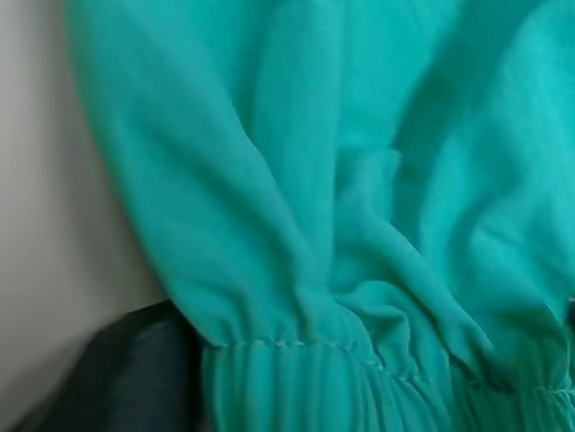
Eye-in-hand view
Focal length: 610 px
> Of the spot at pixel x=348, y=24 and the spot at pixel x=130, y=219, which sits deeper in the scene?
spot at pixel x=348, y=24
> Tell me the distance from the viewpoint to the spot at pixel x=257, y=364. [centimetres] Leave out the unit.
7.8
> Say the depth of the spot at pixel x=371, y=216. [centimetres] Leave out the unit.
9.5
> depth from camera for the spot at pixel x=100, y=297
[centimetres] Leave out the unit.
8.7
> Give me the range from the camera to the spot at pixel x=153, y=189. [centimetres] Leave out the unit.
8.3
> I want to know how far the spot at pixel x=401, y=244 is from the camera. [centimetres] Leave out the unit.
9.5
